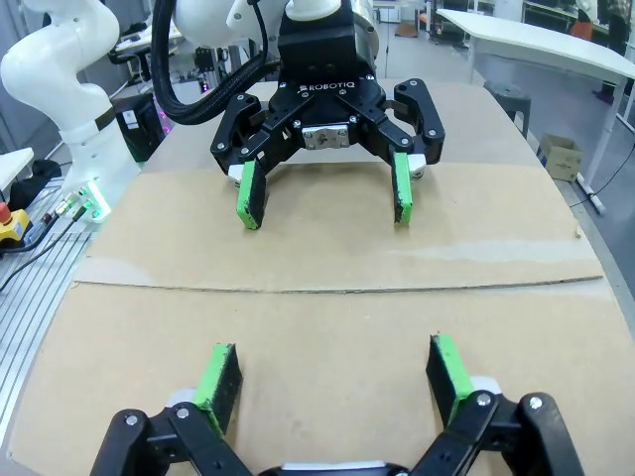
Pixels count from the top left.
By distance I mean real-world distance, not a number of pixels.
Tell me how far it is between point (447, 91) and point (556, 195).
47.3 cm
Find the distance between point (609, 194) and point (390, 190).
220.7 cm
Point (158, 264) — depth?
20.6 cm
Taking depth into account, what's the distance between point (237, 276) and point (158, 264)?
5.4 cm
Tell me which of point (237, 276) and point (447, 91) sits nearer to the lens.
Point (237, 276)
What is the distance between the camera and point (556, 195)?
23.4 cm
Depth estimate for point (609, 194), please.
162.8 cm
